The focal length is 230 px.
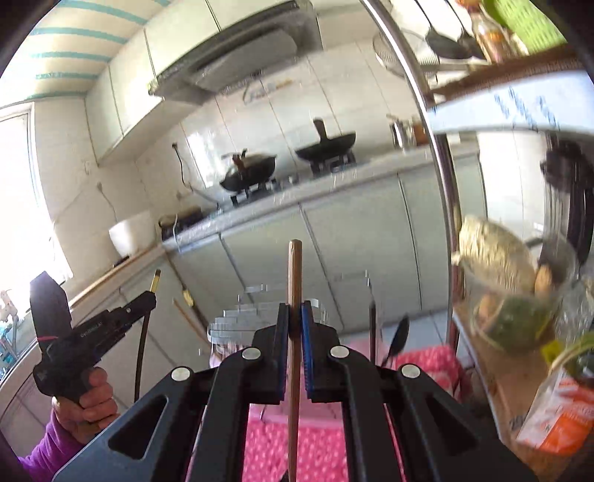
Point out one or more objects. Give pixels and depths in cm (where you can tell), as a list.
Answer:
- glass jar [512, 297]
- black spoon [399, 334]
- steel shelf post [447, 179]: 31.4 cm
- blurred wire rack [256, 312]
- plain wooden chopstick [294, 267]: 11.5 cm
- orange carton [561, 415]

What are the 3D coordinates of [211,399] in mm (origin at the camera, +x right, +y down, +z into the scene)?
(-25, 44, 54)

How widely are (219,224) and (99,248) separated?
953mm

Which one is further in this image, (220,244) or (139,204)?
(139,204)

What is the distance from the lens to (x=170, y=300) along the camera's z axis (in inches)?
40.94

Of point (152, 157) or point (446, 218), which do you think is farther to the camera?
point (152, 157)

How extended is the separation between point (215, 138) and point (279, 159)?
0.469 metres

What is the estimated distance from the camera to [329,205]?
835mm

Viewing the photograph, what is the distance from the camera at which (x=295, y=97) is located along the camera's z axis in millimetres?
1143

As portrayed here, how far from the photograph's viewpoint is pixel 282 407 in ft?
1.074

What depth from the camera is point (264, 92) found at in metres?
1.152

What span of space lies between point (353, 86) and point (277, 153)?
0.638m

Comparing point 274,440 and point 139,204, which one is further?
point 139,204

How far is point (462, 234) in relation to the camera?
11.53 inches

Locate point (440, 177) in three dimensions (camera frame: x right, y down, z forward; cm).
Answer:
(25.2, -13.0, 32.7)

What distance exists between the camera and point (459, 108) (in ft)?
0.584

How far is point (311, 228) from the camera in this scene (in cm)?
88.8

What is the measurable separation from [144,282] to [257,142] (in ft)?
3.391
